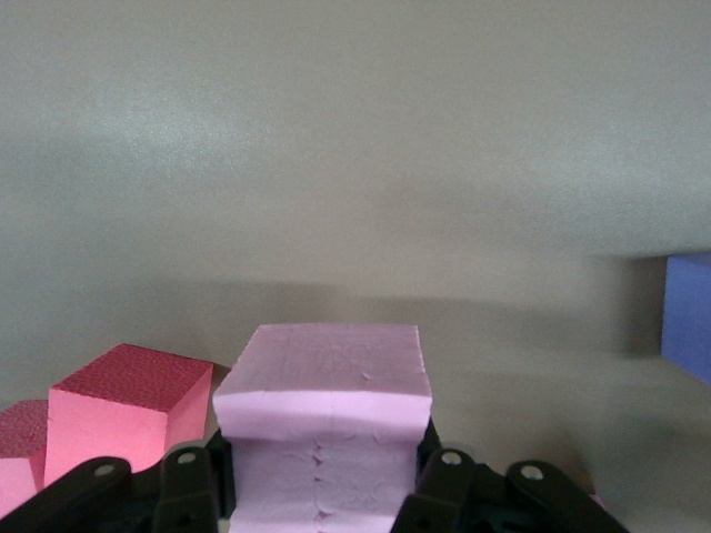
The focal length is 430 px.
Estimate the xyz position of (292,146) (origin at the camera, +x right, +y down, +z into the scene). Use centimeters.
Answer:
(-3.6, -6.8, 23.4)

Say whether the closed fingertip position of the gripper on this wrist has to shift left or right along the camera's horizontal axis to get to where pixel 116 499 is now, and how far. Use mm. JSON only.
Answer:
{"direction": "left", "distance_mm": 48}

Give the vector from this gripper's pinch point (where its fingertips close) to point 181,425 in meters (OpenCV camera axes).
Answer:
(-0.085, 0.020, 0.065)

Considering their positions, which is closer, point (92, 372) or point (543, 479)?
point (543, 479)

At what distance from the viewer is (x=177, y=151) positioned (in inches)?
9.35

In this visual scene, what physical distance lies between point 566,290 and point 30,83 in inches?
12.53

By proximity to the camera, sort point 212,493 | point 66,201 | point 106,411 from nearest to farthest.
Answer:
point 212,493 < point 106,411 < point 66,201

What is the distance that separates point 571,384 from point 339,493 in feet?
0.611

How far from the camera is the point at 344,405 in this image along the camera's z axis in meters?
0.121

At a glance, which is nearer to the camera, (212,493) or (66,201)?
(212,493)

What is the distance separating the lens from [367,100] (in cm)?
22.7

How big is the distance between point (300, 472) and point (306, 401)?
0.075ft

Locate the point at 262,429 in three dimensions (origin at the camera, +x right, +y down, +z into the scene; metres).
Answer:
(-0.028, 0.046, 0.124)

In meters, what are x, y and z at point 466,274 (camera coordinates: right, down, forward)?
(0.061, 0.002, 0.245)

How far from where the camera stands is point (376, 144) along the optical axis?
0.232m

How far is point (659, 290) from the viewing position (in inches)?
9.53

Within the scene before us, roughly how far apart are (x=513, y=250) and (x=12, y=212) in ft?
0.952

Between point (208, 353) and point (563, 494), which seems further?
point (208, 353)

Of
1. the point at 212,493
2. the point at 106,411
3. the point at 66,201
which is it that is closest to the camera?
the point at 212,493

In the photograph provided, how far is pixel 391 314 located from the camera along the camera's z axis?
0.252m

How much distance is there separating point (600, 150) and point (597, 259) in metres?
0.059

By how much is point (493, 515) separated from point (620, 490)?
22.8 centimetres

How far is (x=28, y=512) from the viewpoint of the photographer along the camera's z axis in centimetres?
9.2

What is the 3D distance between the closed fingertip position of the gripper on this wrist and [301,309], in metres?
0.101

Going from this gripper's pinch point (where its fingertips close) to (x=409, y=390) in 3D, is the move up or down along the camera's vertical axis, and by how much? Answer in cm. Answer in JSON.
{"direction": "up", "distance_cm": 2.8}

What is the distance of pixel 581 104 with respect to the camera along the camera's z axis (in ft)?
0.731

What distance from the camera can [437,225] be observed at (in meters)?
0.240
